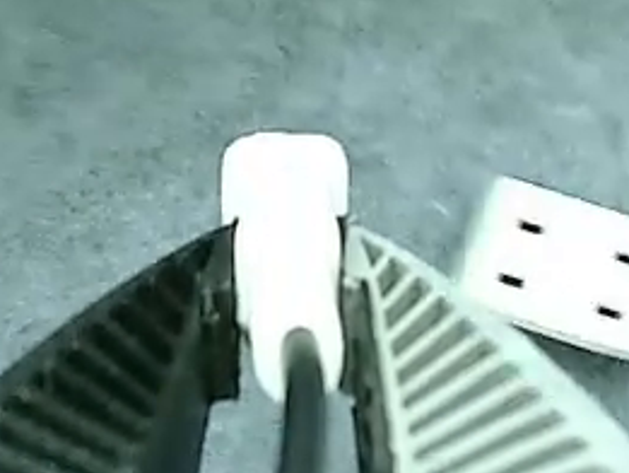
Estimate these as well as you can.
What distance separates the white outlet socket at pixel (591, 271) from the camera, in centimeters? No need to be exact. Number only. 23
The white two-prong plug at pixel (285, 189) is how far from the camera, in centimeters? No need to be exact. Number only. 13
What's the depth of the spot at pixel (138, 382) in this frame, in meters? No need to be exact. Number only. 0.11
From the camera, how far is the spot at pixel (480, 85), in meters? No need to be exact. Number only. 0.25
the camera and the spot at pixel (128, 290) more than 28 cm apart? No
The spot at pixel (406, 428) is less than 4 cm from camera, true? No
